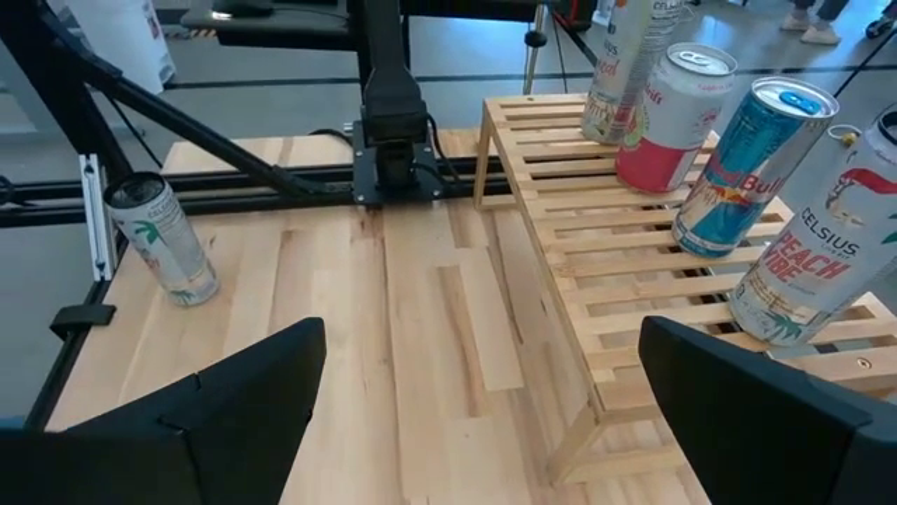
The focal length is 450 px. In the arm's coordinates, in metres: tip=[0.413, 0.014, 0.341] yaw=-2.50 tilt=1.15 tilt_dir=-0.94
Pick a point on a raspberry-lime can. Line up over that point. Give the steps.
Raspberry-lime can: pixel (693, 79)
Going straight down, the gripper lands: below the picture
Offset right in the picture ≈ 0.183 m
Offset up in the picture ≈ 0.282 m
Picture right, in the arm's axes = (cos(yaw), sin(yaw)) = (cos(-2.50), sin(-2.50)) = (-0.801, -0.598)
Picture up, in the arm's axes = (-sin(yaw), cos(yaw)) = (0.598, -0.801)
Move = offset right · picture right + offset up · picture up = 0.183 · (-0.801, -0.598) + 0.282 · (0.598, -0.801) = (0.022, -0.335) m
Target = tip + move = (0.413, 0.014) + (0.022, -0.335) = (0.435, -0.321) m
Length of the move = √(0.022² + (-0.335)²) = 0.336 m
Lined up to begin with (within 0.02 m)? 0.336 ≥ 0.02, so no
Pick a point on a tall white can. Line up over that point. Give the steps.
Tall white can: pixel (646, 48)
Going straight down, the gripper lands: below the picture
Offset right in the picture ≈ 0.173 m
Offset up in the picture ≈ 0.358 m
Picture right, in the arm's axes = (cos(yaw), sin(yaw)) = (cos(-2.50), sin(-2.50)) = (-0.801, -0.598)
Picture up, in the arm's axes = (-sin(yaw), cos(yaw)) = (0.598, -0.801)
Move = offset right · picture right + offset up · picture up = 0.173 · (-0.801, -0.598) + 0.358 · (0.598, -0.801) = (0.076, -0.390) m
Target = tip + move = (0.413, 0.014) + (0.076, -0.390) = (0.489, -0.376) m
Length of the move = √(0.076² + (-0.390)²) = 0.397 m
Lined up to begin with (within 0.02 m)? 0.397 ≥ 0.02, so no
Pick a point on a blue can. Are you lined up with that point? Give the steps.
Blue can: pixel (786, 111)
Going straight down, the gripper lands: below the picture
Offset right in the picture ≈ 0.207 m
Offset up in the picture ≈ 0.204 m
Picture right, in the arm's axes = (cos(yaw), sin(yaw)) = (cos(-2.50), sin(-2.50)) = (-0.801, -0.598)
Picture up, in the arm's axes = (-sin(yaw), cos(yaw)) = (0.598, -0.801)
Move = offset right · picture right + offset up · picture up = 0.207 · (-0.801, -0.598) + 0.204 · (0.598, -0.801) = (-0.044, -0.287) m
Target = tip + move = (0.413, 0.014) + (-0.044, -0.287) = (0.369, -0.273) m
Length of the move = √((-0.044)² + (-0.287)²) = 0.290 m
Lined up (within 0.02 m)? 0.290 ≥ 0.02, so no
